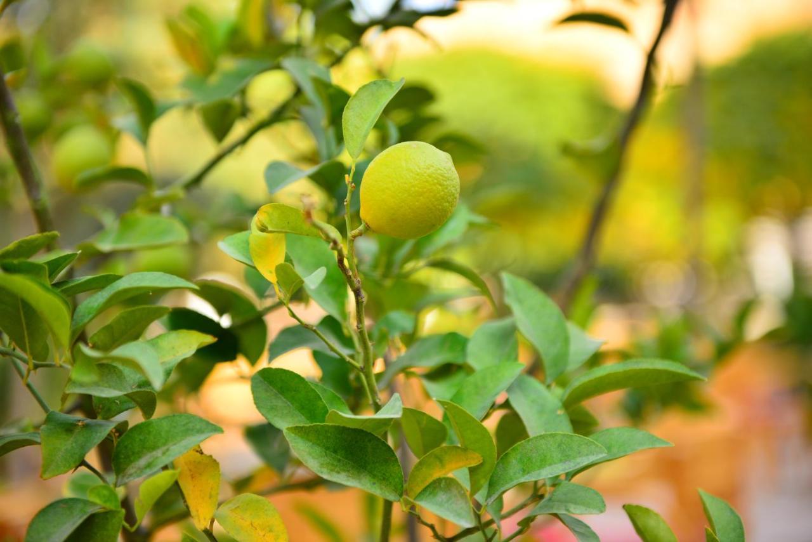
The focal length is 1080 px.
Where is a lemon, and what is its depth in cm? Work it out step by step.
Location: (409, 190)
Edges: (366, 223), (451, 158)
Size in pixels = sqrt((451 - 366)^2 + (223 - 158)^2) = 107 px
Real size: about 5.8 cm
Depth = focal length * real size / size in pixels = 1080 * 5.8 / 107 = 58.5 cm
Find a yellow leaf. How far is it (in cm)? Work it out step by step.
Location: (199, 484)
Edges: (194, 447), (205, 528)
Size in pixels = sqrt((205 - 194)^2 + (528 - 447)^2) = 82 px
Real size: about 4.9 cm
Depth = focal length * real size / size in pixels = 1080 * 4.9 / 82 = 64.5 cm
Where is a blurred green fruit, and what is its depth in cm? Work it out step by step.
Location: (80, 153)
Edges: (54, 174), (104, 133)
Size in pixels = sqrt((104 - 54)^2 + (174 - 133)^2) = 65 px
Real size: about 5.7 cm
Depth = focal length * real size / size in pixels = 1080 * 5.7 / 65 = 94.7 cm
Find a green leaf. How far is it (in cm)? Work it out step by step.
Location: (626, 377)
Edges: (564, 390), (704, 377)
Size in pixels = sqrt((704 - 564)^2 + (390 - 377)^2) = 141 px
Real size: about 8.5 cm
Depth = focal length * real size / size in pixels = 1080 * 8.5 / 141 = 65.1 cm
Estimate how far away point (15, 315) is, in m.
0.604
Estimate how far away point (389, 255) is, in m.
0.813
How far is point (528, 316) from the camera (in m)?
0.729
